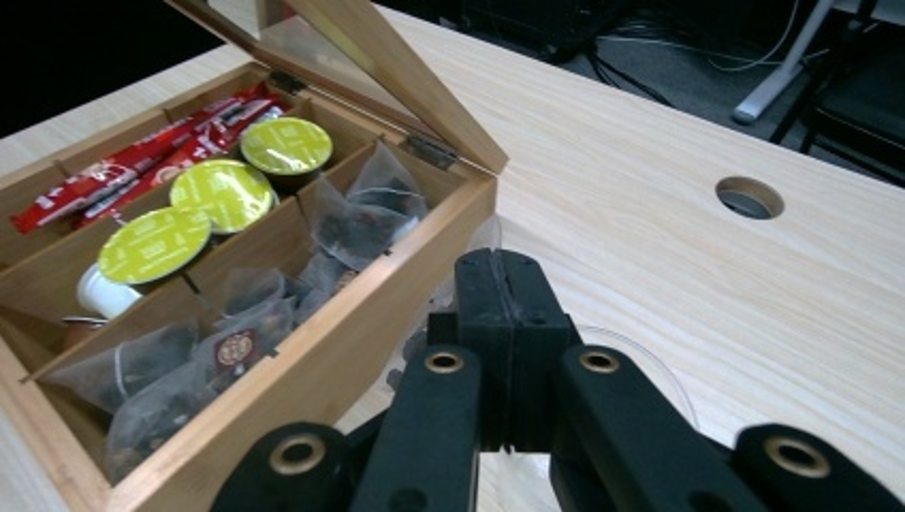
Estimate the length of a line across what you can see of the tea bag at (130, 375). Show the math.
Physical size ≈ 2.2 cm
Edge pixels: (118, 346), (137, 391)
Size in pixels = √((137 − 118)² + (391 − 346)²) = 49 px
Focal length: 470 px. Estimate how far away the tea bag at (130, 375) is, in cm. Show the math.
Distance = focal length × physical size ÷ size in pixels = 470 × 2.2 ÷ 49 = 21.1 cm
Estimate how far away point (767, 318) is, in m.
0.291
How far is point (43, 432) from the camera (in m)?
0.170
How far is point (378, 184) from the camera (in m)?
0.267
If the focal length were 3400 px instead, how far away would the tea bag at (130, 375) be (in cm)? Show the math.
Distance = focal length × physical size ÷ size in pixels = 3400 × 2.2 ÷ 49 = 152.7 cm
